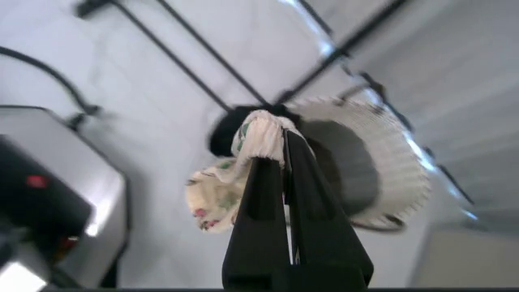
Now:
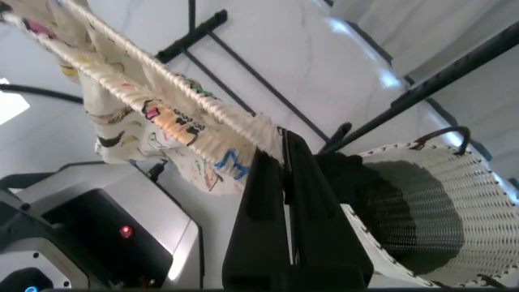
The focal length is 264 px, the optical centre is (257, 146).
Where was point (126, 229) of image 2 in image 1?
[37, 178]
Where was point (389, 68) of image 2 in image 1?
[330, 42]
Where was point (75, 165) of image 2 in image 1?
out of view
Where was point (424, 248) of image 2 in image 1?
[348, 203]
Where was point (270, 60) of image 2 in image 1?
[213, 23]
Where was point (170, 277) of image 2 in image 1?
[90, 229]
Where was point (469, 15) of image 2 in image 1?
out of view
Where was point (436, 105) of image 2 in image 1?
[370, 80]
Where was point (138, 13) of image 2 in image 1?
out of view
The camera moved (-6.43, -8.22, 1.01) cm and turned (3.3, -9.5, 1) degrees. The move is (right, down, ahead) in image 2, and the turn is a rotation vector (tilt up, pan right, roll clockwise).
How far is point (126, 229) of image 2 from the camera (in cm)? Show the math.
Match in image 1: (37, 178)
Lens distortion: small
Without the rotation = (37, 178) rotated by (-3.3, 9.5, -1) degrees = (102, 192)
Disparity in y = 192 − 229 = -37 px
Pixels from centre = 192 − 146 = 46 px
Depth = (focal length × move down − pixels from centre × move ahead) / disparity = (264 × (-8.22) − 46 × 1.01) / (-37) = (-2170.08 − 46.46) / (-37) = -2216.54 / (-37) = 59.9 cm
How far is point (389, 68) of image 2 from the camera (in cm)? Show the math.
Match in image 1: (330, 42)
Lens distortion: small
Without the rotation = (330, 42) rotated by (-3.3, 9.5, -1) degrees = (376, 52)
Disparity in y = 52 − 68 = -16 px
Pixels from centre = 52 − 146 = -94 px
Depth = (focal length × move down − pixels from centre × move ahead) / disparity = (264 × (-8.22) − (-94) × 1.01) / (-16) = (-2170.08 − (-94.94)) / (-16) = -2075.14 / (-16) = 129.7 cm
